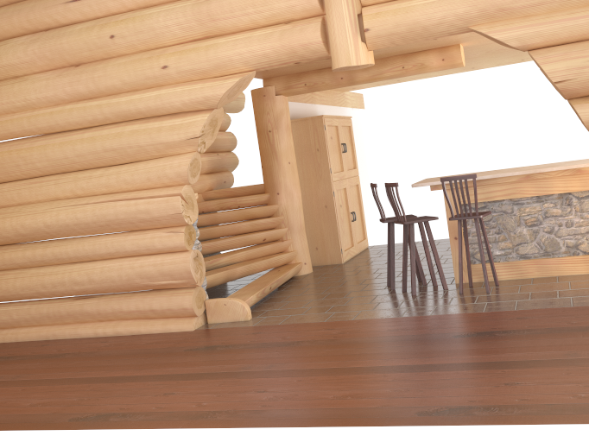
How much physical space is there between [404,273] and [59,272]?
13.5ft

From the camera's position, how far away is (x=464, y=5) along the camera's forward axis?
7300 mm

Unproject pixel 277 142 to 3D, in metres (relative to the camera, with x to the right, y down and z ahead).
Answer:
(-0.26, -1.20, 11.57)

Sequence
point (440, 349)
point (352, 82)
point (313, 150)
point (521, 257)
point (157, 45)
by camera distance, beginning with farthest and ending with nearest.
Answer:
point (313, 150) → point (352, 82) → point (521, 257) → point (157, 45) → point (440, 349)

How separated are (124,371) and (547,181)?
202 inches

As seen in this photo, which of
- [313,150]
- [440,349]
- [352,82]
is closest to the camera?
[440,349]

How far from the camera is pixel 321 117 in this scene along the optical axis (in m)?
12.2

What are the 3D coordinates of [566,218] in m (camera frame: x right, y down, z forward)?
(3.13, -0.03, 8.91)

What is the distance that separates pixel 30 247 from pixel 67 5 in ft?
9.62

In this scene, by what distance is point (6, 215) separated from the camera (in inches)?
364

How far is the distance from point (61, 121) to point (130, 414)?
4377mm

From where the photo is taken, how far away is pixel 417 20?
7461 mm

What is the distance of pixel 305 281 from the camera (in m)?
11.0

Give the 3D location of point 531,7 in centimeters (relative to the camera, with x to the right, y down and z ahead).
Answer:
(223, -201, 715)

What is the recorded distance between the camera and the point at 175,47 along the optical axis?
8393 mm

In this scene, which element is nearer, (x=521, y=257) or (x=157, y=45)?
(x=157, y=45)

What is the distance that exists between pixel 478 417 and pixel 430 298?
3878 millimetres

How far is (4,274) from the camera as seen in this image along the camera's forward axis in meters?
9.43

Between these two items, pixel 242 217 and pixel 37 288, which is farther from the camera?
pixel 242 217

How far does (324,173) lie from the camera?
12279mm

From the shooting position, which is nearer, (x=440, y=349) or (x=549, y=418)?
(x=549, y=418)

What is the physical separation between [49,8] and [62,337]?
3.90m

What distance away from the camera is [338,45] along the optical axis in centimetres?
764
